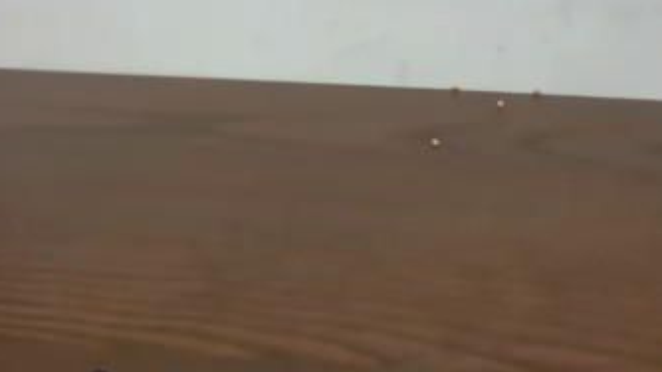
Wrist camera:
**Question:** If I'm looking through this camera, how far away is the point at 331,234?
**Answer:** roughly 413mm

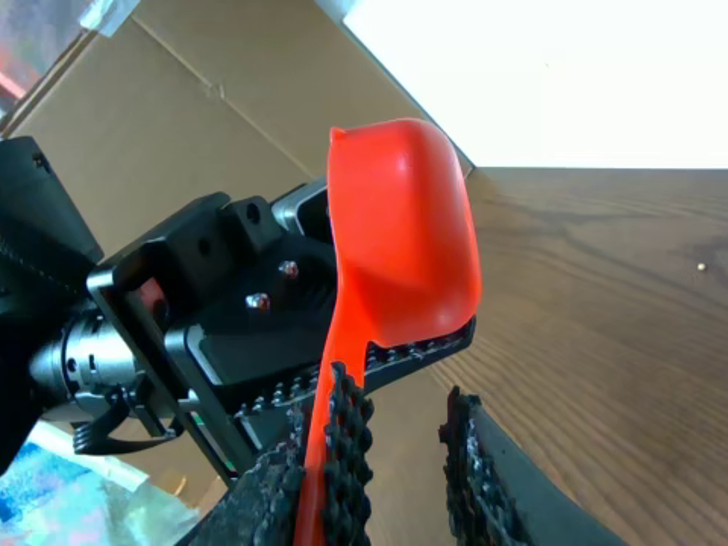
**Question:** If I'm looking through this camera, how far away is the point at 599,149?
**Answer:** roughly 605mm

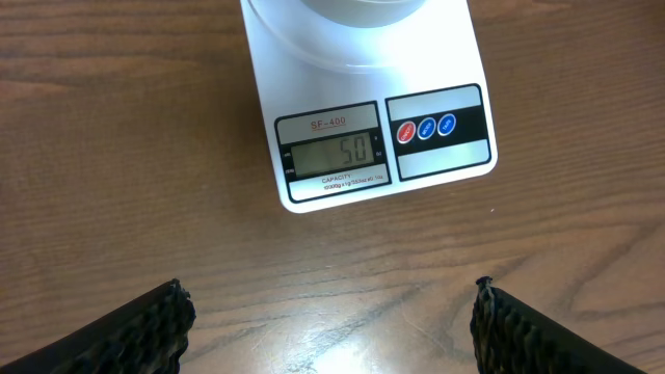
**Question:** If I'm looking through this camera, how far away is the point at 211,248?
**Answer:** roughly 221mm

